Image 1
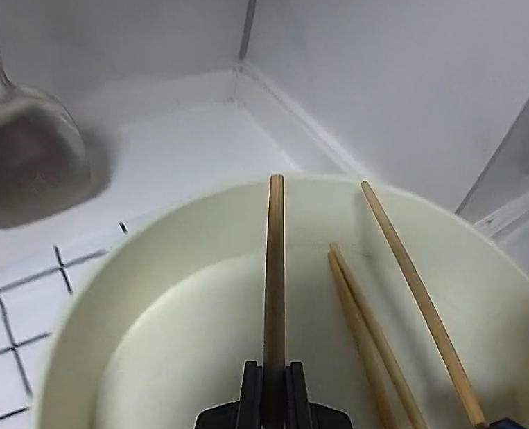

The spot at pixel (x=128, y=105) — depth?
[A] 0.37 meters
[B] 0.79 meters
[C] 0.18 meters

[A]

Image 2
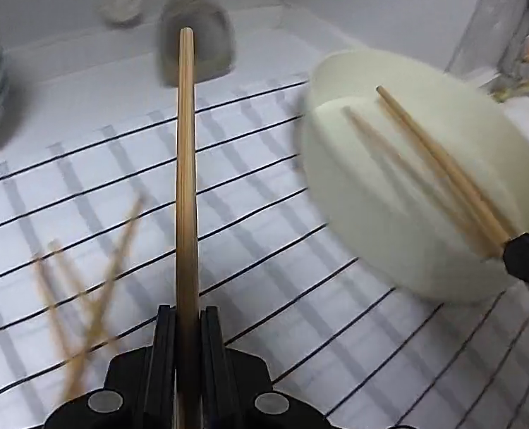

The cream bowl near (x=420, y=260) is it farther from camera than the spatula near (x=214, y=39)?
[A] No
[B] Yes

[A]

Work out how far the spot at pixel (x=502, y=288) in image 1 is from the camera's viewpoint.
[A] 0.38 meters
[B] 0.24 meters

[B]

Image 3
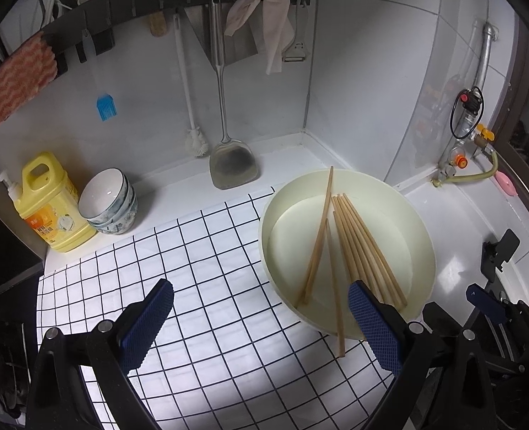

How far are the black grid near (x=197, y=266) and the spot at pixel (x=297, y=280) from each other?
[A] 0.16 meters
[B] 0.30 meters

[A]

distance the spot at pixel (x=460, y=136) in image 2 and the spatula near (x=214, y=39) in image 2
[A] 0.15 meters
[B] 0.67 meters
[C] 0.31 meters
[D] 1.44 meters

[C]

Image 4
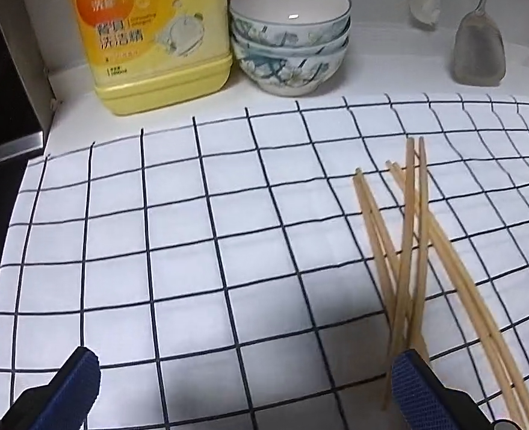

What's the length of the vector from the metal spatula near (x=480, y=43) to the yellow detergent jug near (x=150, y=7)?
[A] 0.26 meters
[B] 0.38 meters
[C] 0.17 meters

[B]

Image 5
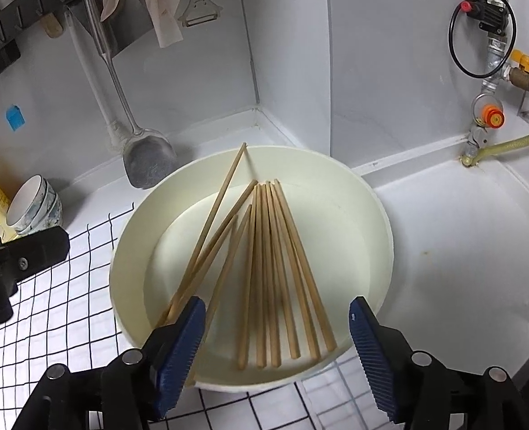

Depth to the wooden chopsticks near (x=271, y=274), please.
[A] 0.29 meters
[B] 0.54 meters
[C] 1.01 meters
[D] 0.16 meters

[A]

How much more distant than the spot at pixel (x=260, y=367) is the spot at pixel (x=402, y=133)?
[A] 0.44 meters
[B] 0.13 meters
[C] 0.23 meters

[B]

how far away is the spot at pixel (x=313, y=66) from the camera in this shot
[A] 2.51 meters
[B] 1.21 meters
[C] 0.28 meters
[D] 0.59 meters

[C]

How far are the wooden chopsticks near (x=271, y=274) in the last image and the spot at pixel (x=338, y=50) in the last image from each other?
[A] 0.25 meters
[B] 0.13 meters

[A]

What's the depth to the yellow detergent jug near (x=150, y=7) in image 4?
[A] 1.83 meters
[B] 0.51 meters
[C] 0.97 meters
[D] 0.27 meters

[D]

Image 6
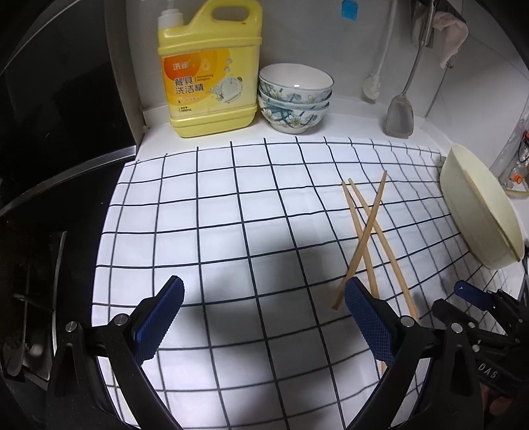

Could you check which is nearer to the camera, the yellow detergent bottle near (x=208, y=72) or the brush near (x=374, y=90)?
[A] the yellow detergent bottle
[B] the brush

[A]

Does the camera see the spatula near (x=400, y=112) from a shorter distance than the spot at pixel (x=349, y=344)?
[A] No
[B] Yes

[A]

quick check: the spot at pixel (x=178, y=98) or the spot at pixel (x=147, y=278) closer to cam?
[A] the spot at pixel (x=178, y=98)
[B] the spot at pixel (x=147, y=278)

[B]

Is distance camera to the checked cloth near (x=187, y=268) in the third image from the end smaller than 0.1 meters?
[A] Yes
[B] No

[B]

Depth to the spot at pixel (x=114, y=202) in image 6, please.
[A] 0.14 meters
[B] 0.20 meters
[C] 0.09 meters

[B]

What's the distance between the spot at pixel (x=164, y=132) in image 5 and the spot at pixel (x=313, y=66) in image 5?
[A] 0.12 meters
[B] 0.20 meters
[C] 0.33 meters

[C]

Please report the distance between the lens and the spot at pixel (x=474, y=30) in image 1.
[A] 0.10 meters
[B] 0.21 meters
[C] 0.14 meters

[B]

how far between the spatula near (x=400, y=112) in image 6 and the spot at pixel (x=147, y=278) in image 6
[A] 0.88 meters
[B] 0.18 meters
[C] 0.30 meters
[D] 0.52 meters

[D]

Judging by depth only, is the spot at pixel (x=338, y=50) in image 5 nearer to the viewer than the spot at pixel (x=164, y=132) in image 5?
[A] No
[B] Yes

[B]

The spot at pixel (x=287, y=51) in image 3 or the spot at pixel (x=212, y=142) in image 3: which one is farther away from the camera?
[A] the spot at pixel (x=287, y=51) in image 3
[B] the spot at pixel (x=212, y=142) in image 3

[B]

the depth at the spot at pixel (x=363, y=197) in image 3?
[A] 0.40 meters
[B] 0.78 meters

[A]

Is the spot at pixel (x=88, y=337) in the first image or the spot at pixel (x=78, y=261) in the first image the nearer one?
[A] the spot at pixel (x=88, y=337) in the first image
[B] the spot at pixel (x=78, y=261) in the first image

[A]

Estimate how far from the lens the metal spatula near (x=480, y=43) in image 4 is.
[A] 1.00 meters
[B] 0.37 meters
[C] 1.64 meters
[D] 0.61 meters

[B]

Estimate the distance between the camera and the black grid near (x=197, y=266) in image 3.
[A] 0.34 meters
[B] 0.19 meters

[A]

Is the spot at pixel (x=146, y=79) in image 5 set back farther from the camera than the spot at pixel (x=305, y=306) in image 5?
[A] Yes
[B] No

[A]

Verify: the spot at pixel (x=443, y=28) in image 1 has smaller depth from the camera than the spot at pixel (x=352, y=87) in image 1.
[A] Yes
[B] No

[A]

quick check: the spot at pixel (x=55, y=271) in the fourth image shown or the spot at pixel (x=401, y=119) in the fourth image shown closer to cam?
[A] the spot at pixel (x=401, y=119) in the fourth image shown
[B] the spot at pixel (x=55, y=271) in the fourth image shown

[B]

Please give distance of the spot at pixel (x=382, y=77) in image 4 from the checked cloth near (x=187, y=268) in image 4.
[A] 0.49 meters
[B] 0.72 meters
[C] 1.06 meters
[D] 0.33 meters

[D]

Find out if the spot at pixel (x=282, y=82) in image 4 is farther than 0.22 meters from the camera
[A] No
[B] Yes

[B]

